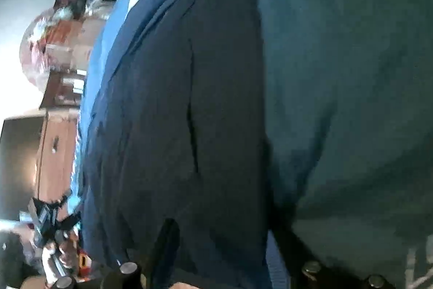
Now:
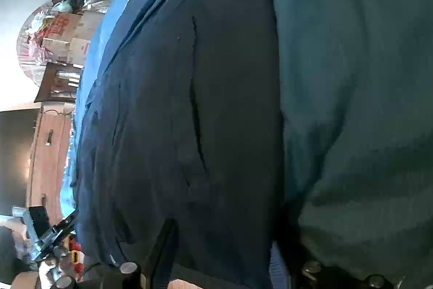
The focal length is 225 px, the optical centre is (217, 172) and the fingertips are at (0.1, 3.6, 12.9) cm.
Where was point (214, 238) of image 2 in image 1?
[211, 240]
